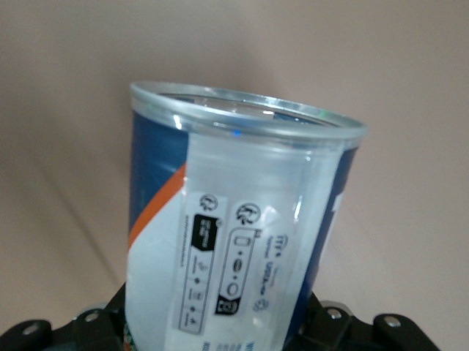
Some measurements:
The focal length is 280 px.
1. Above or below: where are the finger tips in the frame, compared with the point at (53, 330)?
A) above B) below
A) above
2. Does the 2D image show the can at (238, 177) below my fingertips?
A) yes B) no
B) no
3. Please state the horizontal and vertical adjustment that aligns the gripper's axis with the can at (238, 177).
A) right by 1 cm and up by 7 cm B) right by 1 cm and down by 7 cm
A) right by 1 cm and up by 7 cm
